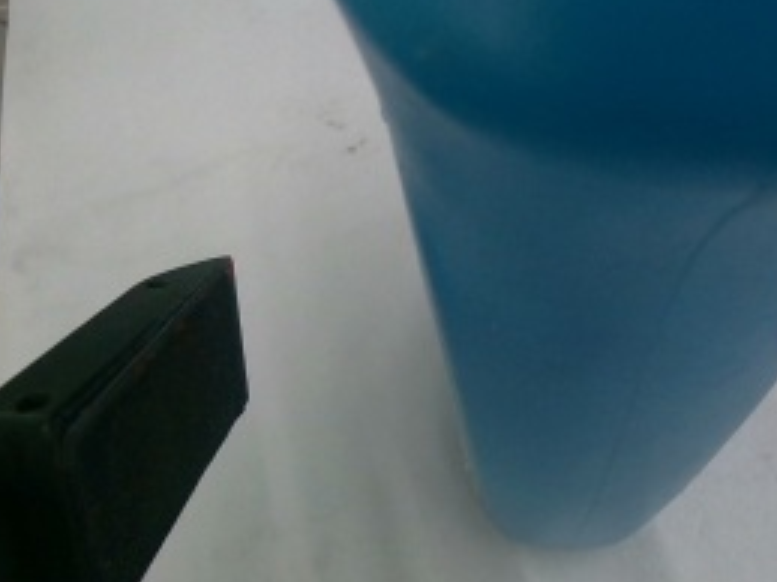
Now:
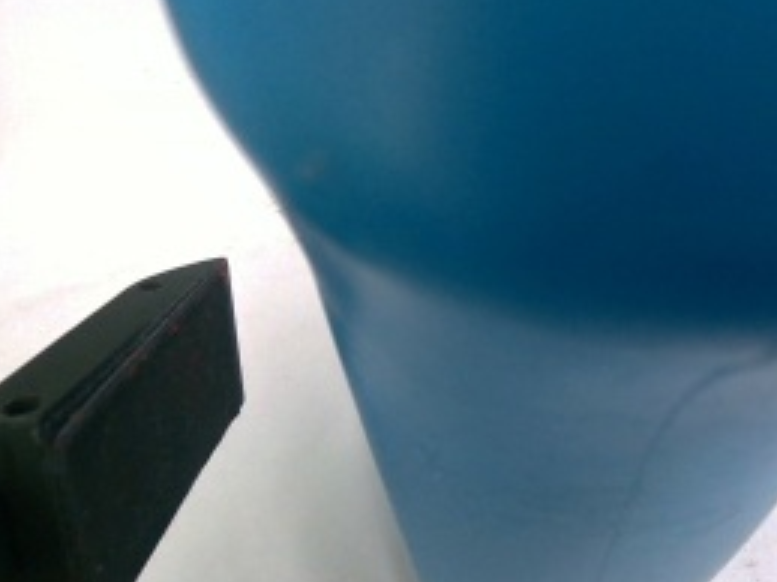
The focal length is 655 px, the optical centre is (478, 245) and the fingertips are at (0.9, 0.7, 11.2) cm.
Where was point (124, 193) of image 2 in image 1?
[180, 103]
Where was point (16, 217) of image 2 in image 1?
[85, 126]
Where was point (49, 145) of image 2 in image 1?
[109, 57]
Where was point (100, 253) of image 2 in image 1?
[162, 160]
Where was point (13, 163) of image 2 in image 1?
[78, 74]
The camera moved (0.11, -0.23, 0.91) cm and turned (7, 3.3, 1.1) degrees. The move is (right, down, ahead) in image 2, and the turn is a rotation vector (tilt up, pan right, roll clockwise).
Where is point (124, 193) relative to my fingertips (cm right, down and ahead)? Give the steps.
In image 1: (180, 103)
Lens distortion: small, but there's too little parallax to triangulate reliably
Depth ≈ 22.8 cm
Right of the camera = (x - centre x) * depth / focal length = (124 - 478) * 22.8 / 655 = -12.3 cm
Down from the camera = (y - centre y) * depth / focal length = (193 - 245) * 22.8 / 655 = -1.8 cm
From the fingertips = (right, down, depth) - fingertips = (-12.3, -1.8, 22.8) - (0.9, 0.7, 11.2) = (-13.2, -2.5, 11.6) cm
Between the fingers? no
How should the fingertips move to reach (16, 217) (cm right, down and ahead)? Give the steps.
In image 1: (85, 126)
Lens distortion: small, but there's too little parallax to triangulate reliably
Depth ≈ 22.3 cm
Right of the camera ≈ -15.9 cm
Down from the camera ≈ -0.9 cm
From the fingertips = (right, down, depth) - fingertips = (-15.9, -0.9, 22.3) - (0.9, 0.7, 11.2) = (-16.8, -1.6, 11.1) cm
Between the fingers? no
